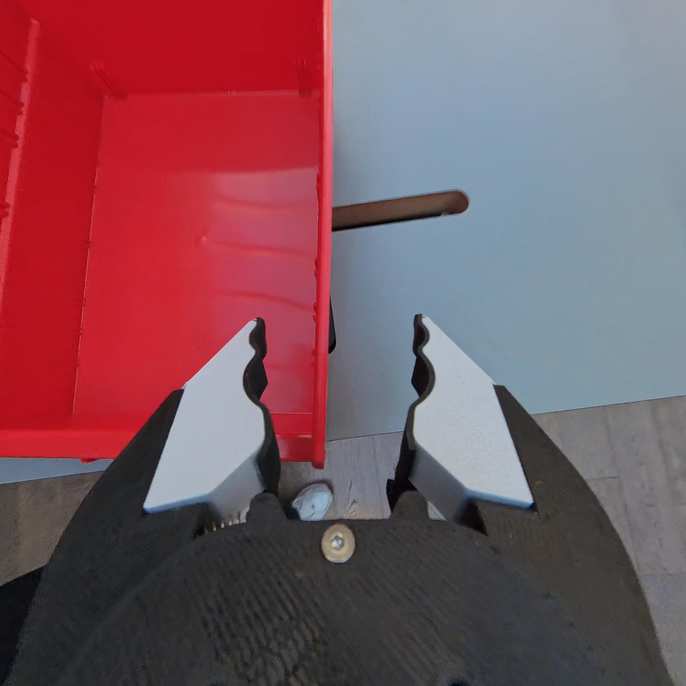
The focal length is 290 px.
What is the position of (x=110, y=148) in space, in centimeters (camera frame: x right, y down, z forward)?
(-19.2, -16.1, 23.7)

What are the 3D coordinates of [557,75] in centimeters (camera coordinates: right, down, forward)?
(17.6, -21.9, 23.6)

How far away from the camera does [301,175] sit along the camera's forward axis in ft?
0.760

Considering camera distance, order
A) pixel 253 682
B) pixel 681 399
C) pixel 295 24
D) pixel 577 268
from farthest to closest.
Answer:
pixel 681 399, pixel 577 268, pixel 295 24, pixel 253 682

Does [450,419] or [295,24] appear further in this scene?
[295,24]

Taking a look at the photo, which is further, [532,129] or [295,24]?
[532,129]

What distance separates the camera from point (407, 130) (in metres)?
0.235

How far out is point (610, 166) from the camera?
22.6 centimetres

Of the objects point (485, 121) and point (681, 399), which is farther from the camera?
point (681, 399)

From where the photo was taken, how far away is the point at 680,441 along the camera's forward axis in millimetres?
999

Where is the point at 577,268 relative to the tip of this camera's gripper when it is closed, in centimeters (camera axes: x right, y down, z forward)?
(18.0, -4.4, 6.5)

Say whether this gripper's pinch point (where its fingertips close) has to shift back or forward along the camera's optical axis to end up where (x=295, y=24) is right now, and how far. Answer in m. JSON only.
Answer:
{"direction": "forward", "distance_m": 0.038}

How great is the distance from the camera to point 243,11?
0.186 m

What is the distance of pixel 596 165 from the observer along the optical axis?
226 millimetres

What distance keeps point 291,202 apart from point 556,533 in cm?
24.3

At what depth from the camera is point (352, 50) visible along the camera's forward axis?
243 mm

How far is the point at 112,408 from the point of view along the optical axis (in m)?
0.215

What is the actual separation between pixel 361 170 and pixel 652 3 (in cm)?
28.3

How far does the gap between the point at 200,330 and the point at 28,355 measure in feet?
0.335

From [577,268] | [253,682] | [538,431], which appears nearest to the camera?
[253,682]

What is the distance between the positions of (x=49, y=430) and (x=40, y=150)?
0.186 metres

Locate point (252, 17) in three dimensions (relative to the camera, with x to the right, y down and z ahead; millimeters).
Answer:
(-60, -214, 189)

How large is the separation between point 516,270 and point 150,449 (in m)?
0.248

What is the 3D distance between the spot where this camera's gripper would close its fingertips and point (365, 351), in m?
0.069

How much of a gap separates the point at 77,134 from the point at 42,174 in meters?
0.051

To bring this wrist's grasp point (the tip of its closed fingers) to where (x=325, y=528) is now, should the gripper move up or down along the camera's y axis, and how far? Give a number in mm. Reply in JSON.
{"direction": "down", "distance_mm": 47}

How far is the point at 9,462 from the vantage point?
0.707ft
